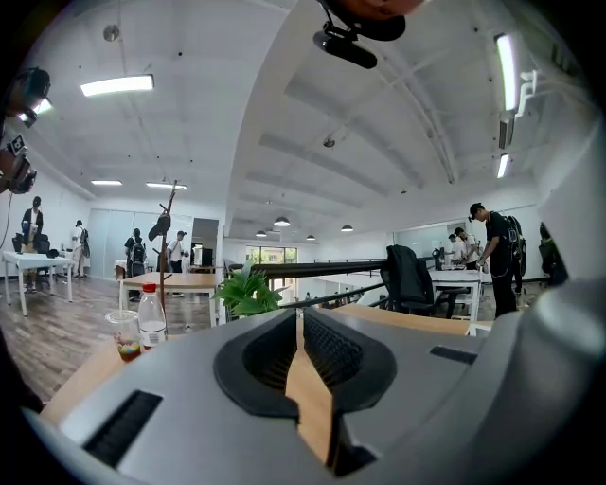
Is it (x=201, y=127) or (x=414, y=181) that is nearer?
(x=201, y=127)

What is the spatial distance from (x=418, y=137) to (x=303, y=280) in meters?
7.670

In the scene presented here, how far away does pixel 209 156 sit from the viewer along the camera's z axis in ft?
10.358

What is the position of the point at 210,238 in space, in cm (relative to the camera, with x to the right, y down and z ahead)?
(-317.3, -7.5, 448.6)

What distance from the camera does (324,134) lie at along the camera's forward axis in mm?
2698

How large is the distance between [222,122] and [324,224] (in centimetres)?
648.2

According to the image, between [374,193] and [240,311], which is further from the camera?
[374,193]

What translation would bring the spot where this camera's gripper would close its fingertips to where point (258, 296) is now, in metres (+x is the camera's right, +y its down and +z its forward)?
(-0.128, 0.102, 0.265)

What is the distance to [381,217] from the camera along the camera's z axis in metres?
5.927

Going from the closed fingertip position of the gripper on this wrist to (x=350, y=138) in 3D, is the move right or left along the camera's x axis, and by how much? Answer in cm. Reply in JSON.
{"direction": "right", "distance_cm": 110.5}

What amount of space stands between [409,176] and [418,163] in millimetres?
593

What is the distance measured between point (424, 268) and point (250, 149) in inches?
84.55

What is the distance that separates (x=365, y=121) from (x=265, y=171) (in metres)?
3.038

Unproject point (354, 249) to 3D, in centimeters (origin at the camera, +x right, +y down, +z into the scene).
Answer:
(260.2, 45.7, 681.9)

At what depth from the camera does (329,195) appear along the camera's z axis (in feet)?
18.545

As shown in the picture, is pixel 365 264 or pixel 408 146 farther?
pixel 408 146

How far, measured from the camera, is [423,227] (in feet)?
16.039

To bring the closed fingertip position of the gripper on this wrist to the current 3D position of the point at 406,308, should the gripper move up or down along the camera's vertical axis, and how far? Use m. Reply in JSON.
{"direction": "down", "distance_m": 0.423}

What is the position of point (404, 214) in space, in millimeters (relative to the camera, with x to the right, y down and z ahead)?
(4248, -1070, 5128)

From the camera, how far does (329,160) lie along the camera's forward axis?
361.2 cm

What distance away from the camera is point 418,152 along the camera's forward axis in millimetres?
2698

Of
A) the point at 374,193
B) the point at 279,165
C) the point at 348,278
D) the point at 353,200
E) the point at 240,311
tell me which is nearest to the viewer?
the point at 240,311

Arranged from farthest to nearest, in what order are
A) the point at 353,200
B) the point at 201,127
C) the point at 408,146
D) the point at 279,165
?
the point at 353,200
the point at 279,165
the point at 408,146
the point at 201,127

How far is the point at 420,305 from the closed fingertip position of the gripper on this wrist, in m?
1.060

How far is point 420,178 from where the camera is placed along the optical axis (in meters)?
3.857

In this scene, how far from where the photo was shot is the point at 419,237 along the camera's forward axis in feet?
16.760

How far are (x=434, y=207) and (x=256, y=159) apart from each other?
6.249 m
